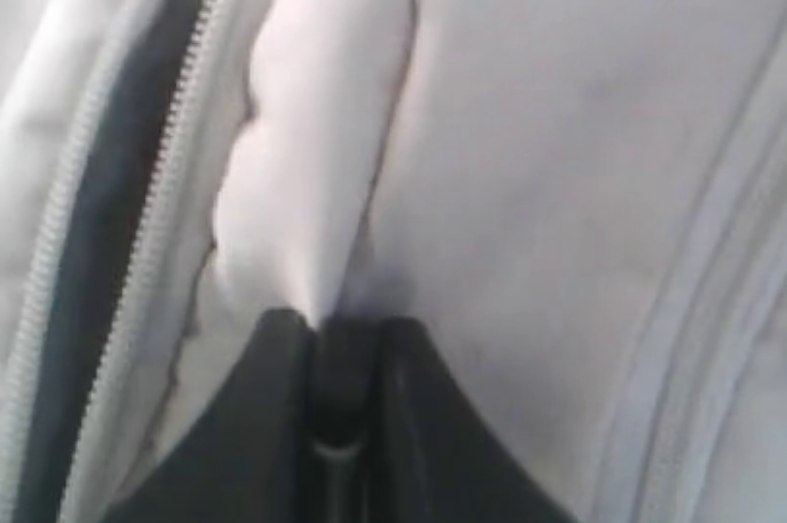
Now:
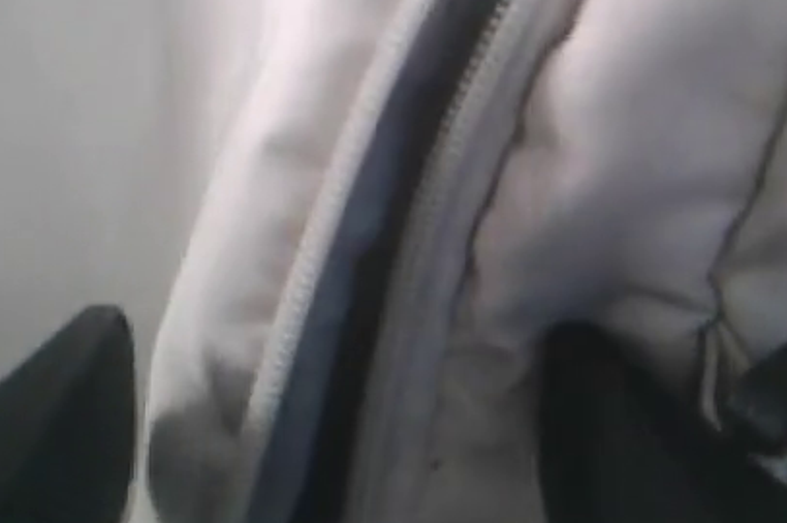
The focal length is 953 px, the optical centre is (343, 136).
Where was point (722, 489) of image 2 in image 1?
on the gripper
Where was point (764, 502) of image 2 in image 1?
on the gripper
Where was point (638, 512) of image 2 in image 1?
on the gripper
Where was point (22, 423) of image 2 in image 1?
on the gripper
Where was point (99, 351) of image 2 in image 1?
on the gripper
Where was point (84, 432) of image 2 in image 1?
on the gripper
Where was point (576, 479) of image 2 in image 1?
on the gripper
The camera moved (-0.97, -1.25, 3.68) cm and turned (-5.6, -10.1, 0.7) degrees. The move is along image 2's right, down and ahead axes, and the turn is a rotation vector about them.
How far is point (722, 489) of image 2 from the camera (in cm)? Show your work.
Same point in image 1: it moves with the camera, so can't triangulate
Depth ≈ 8.1 cm
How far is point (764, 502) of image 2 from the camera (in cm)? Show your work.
Same point in image 1: it moves with the camera, so can't triangulate
Depth ≈ 8.0 cm
